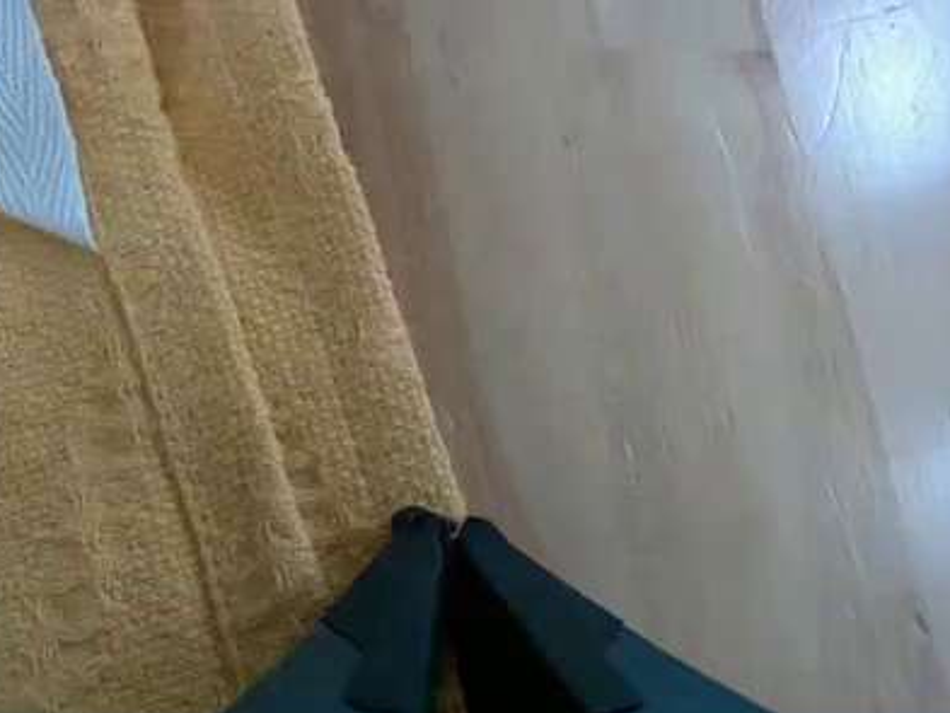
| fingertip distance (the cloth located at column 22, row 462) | 6.2cm |
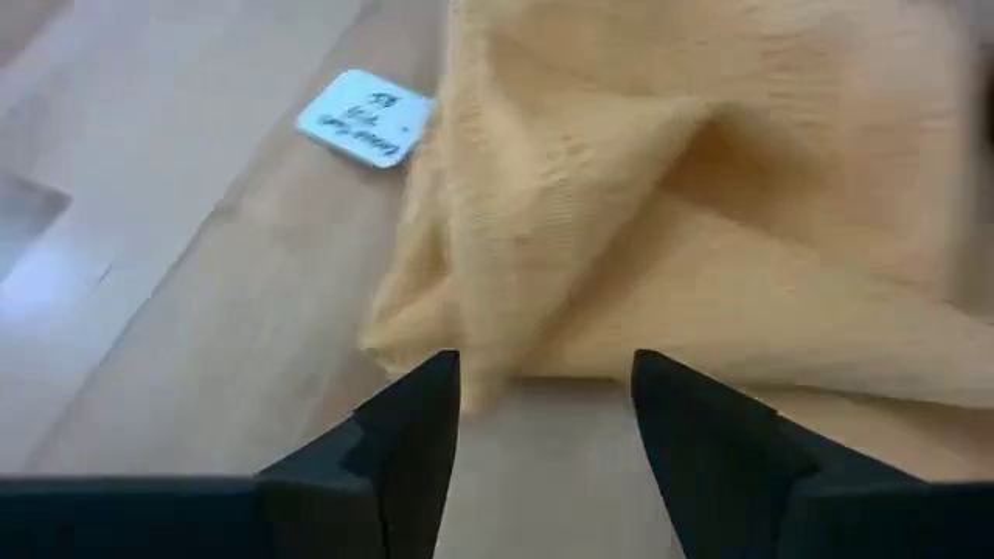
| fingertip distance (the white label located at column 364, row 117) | 13.1cm |
